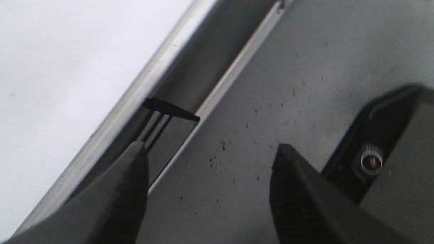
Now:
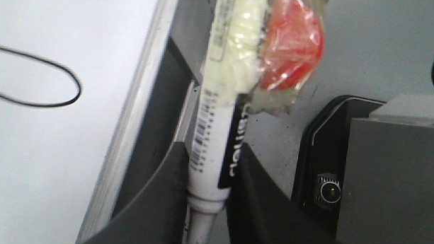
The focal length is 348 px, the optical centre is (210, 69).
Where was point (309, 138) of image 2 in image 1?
[368, 111]
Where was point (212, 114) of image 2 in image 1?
moved
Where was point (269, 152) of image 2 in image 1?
[323, 112]
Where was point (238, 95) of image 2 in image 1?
moved
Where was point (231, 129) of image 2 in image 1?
moved
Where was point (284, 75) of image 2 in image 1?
moved
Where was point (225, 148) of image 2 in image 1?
moved
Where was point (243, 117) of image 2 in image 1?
moved
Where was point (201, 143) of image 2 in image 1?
moved
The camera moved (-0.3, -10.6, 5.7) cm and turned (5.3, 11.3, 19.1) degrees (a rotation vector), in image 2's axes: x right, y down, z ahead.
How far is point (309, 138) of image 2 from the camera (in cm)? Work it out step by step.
Match in image 1: (368, 111)
Lens distortion: small
Corrected for the turn = (368, 111) rotated by (-5.3, -11.3, -19.1) degrees = (303, 99)
Shift in y = 99 - 138 = -39 px
Pixels from centre = 99 - 69 = 30 px
Depth = (focal length × move down - pixels from centre × move ahead) / shift = (348 × (-10.6) - 30 × 5.7) / (-39) = (-3688.8 - 171) / (-39) = -3859.8 / (-39) = 99.0 cm
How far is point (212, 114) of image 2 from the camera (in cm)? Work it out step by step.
Match in image 1: it moved, so can't triangulate
Depth ≈ 9.7 cm
